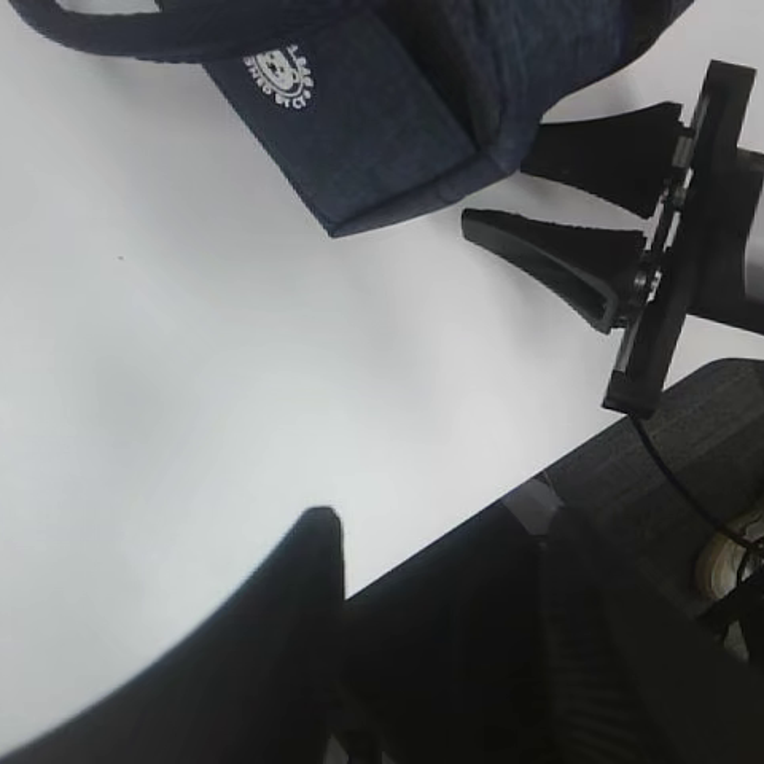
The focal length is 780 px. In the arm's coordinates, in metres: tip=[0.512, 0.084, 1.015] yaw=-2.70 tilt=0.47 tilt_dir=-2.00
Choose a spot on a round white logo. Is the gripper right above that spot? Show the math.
Round white logo: pixel (280, 72)
Going straight down, the gripper lands at: (239, 387)
Gap right in the image: about 0.007 m
Gap up in the image: about 0.120 m
Image right, in the arm's axes = (cos(yaw), sin(yaw)) = (cos(-2.70), sin(-2.70)) = (-0.904, -0.427)
Image up, in the arm's axes = (-sin(yaw), cos(yaw)) = (0.427, -0.904)
Move = gap right * image right + gap up * image up = 0.007 * (-0.904, -0.427) + 0.120 * (0.427, -0.904) = (0.045, -0.111) m
Target = tip + move = (0.512, 0.084) + (0.045, -0.111) = (0.557, -0.027) m
Distance to move = sqrt(0.045^2 + (-0.111)^2) = 0.120 m
Lined up (within 0.02 m)? 0.120 >= 0.02, so no
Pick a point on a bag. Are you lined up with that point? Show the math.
Bag: pixel (393, 107)
Going straight down, the gripper lands at: (239, 387)
Gap right in the image: about 0.036 m
Gap up in the image: about 0.101 m
Image right, in the arm's axes = (cos(yaw), sin(yaw)) = (cos(-2.70), sin(-2.70)) = (-0.904, -0.427)
Image up, in the arm's axes = (-sin(yaw), cos(yaw)) = (0.427, -0.904)
Move = gap right * image right + gap up * image up = 0.036 * (-0.904, -0.427) + 0.101 * (0.427, -0.904) = (0.011, -0.107) m
Target = tip + move = (0.512, 0.084) + (0.011, -0.107) = (0.523, -0.023) m
Distance to move = sqrt(0.011^2 + (-0.107)^2) = 0.108 m
Lined up (within 0.02 m)? 0.108 >= 0.02, so no
